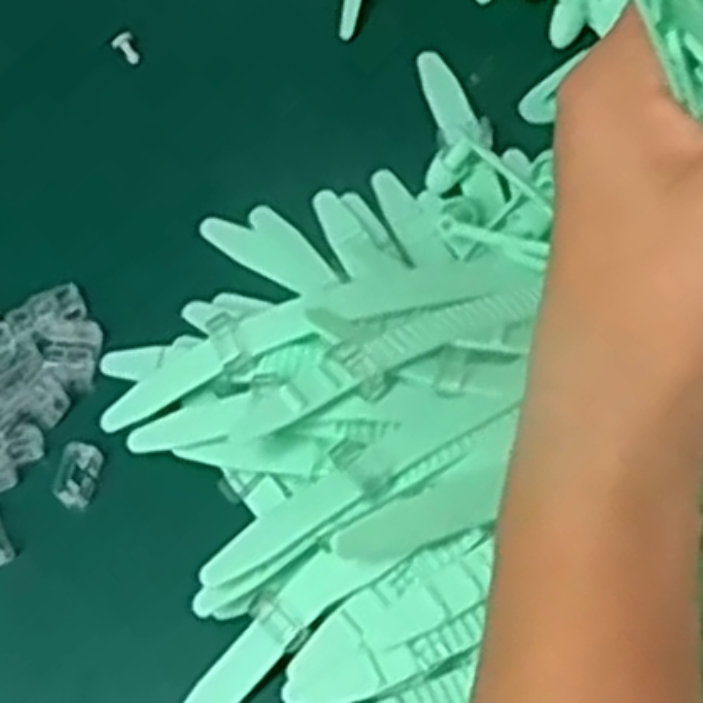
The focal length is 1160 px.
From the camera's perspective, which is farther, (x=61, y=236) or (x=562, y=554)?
(x=61, y=236)

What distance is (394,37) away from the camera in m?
0.401

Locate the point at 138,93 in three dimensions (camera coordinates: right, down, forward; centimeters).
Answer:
(-7.4, -9.0, 39.8)

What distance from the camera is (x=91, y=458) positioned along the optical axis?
0.339 m

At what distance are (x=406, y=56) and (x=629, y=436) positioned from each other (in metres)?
0.196

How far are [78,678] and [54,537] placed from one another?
0.134 ft

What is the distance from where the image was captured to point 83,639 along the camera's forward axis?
1.066 ft

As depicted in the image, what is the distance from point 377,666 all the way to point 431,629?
1.6 cm

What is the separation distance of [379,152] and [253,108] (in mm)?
48

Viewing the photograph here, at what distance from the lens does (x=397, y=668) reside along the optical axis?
296 mm

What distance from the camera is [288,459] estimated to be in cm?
32.0

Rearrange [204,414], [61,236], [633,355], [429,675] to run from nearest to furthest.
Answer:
1. [633,355]
2. [429,675]
3. [204,414]
4. [61,236]

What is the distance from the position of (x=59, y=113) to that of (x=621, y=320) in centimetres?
22.9

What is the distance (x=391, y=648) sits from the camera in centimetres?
29.7

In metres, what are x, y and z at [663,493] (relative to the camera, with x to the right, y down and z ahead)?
(0.066, 0.030, 0.252)

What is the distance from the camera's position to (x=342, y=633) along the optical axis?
0.300 meters

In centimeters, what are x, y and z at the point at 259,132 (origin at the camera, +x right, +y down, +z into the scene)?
(-3.1, -7.4, 39.0)

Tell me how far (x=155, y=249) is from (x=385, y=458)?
0.378ft

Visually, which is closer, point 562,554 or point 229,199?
point 562,554

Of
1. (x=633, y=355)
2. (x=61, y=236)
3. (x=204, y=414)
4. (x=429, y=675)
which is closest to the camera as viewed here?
(x=633, y=355)

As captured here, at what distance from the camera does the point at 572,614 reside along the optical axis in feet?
0.797

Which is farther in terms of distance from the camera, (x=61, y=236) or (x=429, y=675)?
(x=61, y=236)

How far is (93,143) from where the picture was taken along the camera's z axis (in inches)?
15.33
